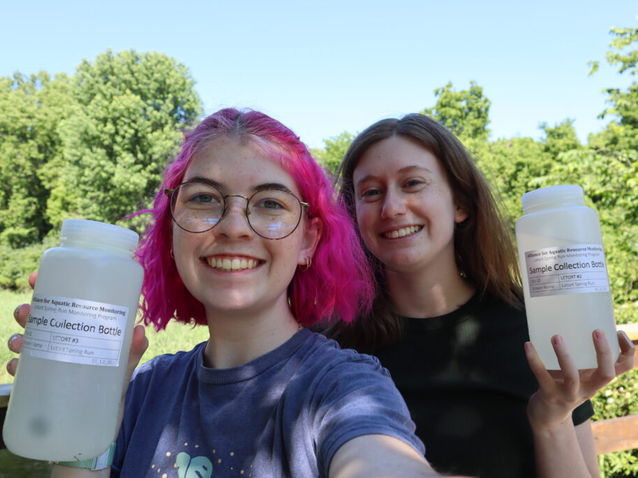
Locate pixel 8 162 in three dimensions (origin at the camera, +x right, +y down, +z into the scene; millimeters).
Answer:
(-18141, -4465, 30833)

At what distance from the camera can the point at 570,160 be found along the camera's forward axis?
6857 millimetres

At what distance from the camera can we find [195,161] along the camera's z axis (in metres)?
1.46

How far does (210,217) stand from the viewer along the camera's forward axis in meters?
1.38

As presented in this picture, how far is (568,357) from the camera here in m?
1.37

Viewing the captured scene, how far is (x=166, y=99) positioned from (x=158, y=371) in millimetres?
29981

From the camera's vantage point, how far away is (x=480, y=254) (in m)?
2.19

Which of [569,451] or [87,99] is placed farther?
[87,99]

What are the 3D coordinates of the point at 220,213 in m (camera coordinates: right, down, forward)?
(-0.26, -0.07, 1.37)

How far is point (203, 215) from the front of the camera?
54.4 inches

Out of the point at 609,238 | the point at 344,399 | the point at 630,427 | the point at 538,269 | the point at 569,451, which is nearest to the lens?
the point at 344,399

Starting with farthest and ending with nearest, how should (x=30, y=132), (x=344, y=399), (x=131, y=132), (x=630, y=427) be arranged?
1. (x=30, y=132)
2. (x=131, y=132)
3. (x=630, y=427)
4. (x=344, y=399)

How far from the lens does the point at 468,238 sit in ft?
7.55

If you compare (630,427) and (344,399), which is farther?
(630,427)

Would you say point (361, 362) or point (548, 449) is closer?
point (361, 362)

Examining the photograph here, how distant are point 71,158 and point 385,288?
29.7 metres

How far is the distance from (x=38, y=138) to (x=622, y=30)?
110 feet

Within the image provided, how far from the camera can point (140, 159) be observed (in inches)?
1108

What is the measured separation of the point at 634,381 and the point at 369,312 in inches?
134

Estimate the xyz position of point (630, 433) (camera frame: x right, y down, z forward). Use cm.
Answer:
(176, 110, 298)

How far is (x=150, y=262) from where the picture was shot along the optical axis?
5.56 ft

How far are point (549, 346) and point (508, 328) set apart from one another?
0.54 meters
